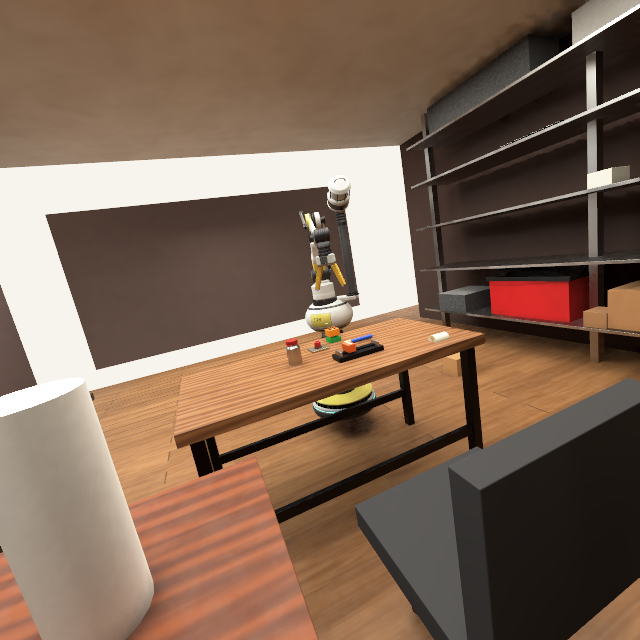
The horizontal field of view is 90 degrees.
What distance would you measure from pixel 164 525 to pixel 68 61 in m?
2.678

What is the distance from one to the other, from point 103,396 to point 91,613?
4.531m

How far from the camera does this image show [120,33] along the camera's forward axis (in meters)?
1.787

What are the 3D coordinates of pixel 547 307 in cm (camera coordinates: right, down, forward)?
(194.0, -10.7, 269.8)

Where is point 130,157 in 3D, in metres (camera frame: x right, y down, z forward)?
(-2.070, -1.775, 3.457)

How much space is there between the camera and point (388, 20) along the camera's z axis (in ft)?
6.787

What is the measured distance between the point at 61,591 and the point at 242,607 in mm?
208

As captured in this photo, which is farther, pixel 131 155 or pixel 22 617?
pixel 131 155

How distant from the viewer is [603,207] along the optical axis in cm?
239.2

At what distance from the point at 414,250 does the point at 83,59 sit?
4269 mm

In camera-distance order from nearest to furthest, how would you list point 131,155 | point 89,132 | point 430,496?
point 430,496, point 89,132, point 131,155

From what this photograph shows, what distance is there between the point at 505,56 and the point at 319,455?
11.347 feet

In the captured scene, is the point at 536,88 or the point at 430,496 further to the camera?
the point at 536,88

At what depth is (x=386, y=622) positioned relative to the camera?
1.077 metres

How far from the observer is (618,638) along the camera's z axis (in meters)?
0.933

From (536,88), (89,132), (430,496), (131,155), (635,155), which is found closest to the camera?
(430,496)

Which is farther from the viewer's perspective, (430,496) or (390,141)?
(390,141)

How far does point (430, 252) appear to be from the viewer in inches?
183.99

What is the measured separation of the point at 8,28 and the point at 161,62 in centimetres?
74.5

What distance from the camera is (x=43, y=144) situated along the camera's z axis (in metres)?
2.849

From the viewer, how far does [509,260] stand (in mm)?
3251

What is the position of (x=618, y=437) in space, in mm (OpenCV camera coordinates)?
(504, 199, 535)

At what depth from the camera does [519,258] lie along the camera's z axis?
3268 mm
